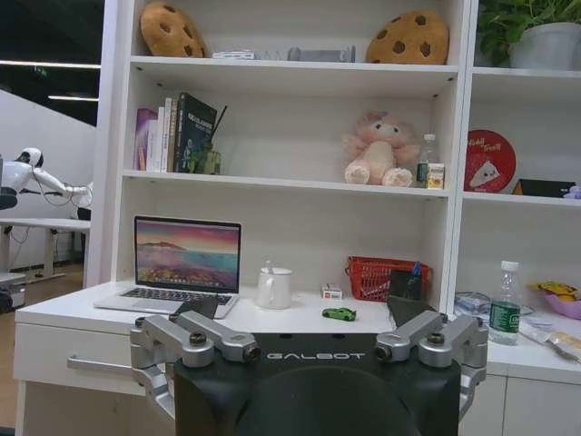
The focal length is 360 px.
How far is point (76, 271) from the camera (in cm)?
471.1
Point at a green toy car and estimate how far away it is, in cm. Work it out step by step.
Location: (343, 313)
Edge pixels: (322, 314), (356, 314)
Size in the image = 356 - 322 = 34 px
Actual size ≈ 8.1 cm
Distance = focal length · actual size / size in the image = 360 · 8.1 / 34 = 85.8 cm
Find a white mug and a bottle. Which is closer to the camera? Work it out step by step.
White mug: at (273, 295), depth ≈ 91.1 cm
Bottle: at (505, 308), depth ≈ 75.3 cm
Comparison: 75.3 < 91.1
Closer: bottle
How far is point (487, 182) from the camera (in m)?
1.130
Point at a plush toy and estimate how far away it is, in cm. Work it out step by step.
Location: (382, 145)
Edge pixels: (345, 146), (419, 150)
Size in the image = √((419 - 345)² + (150 - 146)²) = 74 px
Actual size ≈ 22.6 cm
Distance = focal length · actual size / size in the image = 360 · 22.6 / 74 = 109.9 cm
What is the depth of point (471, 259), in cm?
121.4
